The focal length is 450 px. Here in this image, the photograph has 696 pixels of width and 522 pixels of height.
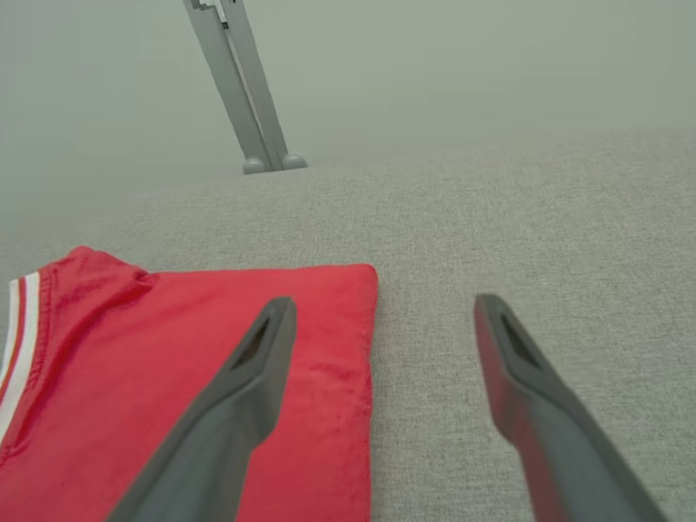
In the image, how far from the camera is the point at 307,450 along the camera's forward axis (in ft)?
0.618

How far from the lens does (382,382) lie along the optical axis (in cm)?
23.4

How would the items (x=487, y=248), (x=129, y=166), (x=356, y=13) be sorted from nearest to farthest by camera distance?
(x=487, y=248) → (x=356, y=13) → (x=129, y=166)

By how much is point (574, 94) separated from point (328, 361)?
0.649 metres

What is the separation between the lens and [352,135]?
736mm

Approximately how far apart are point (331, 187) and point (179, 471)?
1.166ft

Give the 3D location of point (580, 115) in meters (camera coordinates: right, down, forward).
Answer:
(0.365, -0.228, 0.689)

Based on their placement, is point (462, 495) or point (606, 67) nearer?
point (462, 495)

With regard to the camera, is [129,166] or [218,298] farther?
[129,166]

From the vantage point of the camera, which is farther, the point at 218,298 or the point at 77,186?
the point at 77,186

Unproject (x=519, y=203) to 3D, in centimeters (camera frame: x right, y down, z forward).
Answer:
(13.0, -4.4, 33.4)

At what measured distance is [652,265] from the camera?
264mm

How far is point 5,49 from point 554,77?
82.0 cm

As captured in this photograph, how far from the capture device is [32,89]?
71.8 centimetres

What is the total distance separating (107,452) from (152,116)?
65.1 cm

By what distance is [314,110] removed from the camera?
71.4 centimetres

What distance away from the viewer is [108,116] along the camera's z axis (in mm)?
740

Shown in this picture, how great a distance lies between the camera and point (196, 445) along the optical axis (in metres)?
0.069

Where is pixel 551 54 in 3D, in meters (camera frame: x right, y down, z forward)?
(0.293, -0.297, 0.635)

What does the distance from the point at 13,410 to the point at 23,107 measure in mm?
695

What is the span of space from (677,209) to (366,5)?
19.02 inches

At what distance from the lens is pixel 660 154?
36.2 centimetres

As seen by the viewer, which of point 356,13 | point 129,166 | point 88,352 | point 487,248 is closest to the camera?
point 88,352
